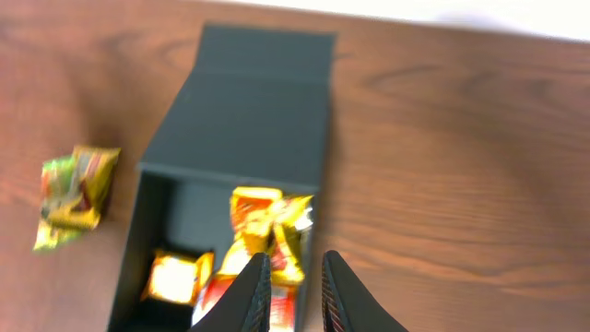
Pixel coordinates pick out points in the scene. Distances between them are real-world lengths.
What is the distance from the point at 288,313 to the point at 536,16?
0.493 metres

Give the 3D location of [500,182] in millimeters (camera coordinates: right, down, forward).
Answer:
(269, 23, 384)

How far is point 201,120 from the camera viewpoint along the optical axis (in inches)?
14.60

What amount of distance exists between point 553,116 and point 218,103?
44.5cm

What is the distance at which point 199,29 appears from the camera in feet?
1.474

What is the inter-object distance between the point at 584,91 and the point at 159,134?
558 mm

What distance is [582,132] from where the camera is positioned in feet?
1.279

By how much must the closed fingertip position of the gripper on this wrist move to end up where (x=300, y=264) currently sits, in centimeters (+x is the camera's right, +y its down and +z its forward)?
(1.0, 8.0, 24.8)

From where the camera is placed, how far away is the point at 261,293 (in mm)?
75

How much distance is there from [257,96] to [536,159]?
375 millimetres

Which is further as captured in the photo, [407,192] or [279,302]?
[407,192]

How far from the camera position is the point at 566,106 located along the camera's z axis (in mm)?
397

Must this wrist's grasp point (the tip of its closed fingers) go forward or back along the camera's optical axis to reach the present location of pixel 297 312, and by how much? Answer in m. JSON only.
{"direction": "forward", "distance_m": 0.214}

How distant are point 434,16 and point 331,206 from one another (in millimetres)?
310

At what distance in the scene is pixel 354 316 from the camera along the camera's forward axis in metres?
0.057

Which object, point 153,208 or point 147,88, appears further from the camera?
point 147,88

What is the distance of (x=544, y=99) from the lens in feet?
1.315

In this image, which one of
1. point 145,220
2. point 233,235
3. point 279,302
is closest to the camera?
point 279,302

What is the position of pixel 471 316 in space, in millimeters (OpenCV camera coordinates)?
(216, 184, 356)

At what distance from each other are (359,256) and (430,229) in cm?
9.6

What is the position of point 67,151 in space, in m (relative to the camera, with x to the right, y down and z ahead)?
(-0.321, -0.018, 0.423)

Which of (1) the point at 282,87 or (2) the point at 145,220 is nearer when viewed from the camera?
(2) the point at 145,220

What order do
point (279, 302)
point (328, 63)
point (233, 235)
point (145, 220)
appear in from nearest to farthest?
1. point (279, 302)
2. point (145, 220)
3. point (233, 235)
4. point (328, 63)

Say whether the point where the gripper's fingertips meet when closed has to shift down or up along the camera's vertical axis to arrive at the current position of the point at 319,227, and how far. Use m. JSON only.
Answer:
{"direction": "down", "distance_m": 0.046}

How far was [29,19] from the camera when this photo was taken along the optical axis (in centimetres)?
46.9

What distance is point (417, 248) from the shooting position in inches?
14.73

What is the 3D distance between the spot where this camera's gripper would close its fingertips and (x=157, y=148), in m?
0.296
